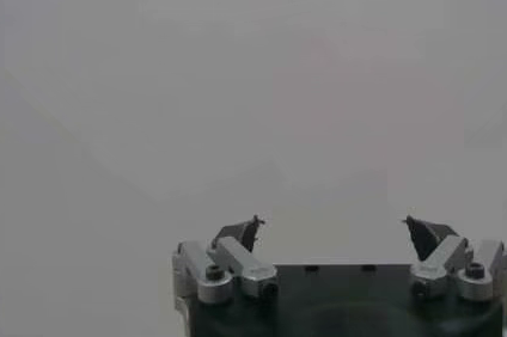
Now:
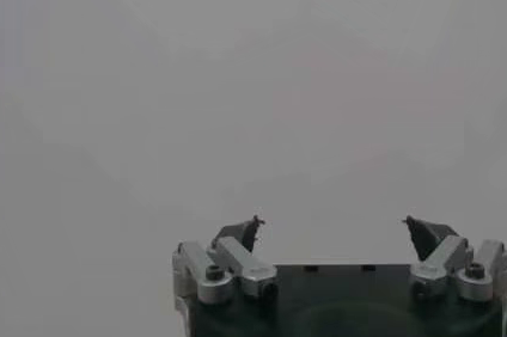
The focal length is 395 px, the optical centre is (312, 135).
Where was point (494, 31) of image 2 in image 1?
[458, 41]
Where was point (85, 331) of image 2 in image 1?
[31, 319]
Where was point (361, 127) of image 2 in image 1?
[327, 124]
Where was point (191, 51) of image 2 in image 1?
[162, 39]
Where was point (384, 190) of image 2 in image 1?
[346, 187]
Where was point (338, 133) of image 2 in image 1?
[305, 129]
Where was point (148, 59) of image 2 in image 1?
[116, 43]
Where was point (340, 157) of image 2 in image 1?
[305, 152]
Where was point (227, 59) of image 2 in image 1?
[198, 48]
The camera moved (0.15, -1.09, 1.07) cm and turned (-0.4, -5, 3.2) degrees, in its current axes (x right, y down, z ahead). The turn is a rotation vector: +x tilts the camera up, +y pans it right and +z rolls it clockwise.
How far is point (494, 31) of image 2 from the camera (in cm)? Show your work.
Match in image 1: (458, 41)
Lens distortion: small
Corrected for the turn = (458, 41) rotated by (0.4, 5, -3.2) degrees = (493, 25)
Disparity in y = 25 − 31 = -6 px, too small to triangulate
Depth ≈ 64.8 cm
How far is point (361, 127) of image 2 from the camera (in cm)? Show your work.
Match in image 1: (327, 124)
Lens distortion: small
Corrected for the turn = (327, 124) rotated by (0.4, 5, -3.2) degrees = (361, 119)
Disparity in y = 119 − 127 = -8 px, too small to triangulate
Depth ≈ 61.7 cm
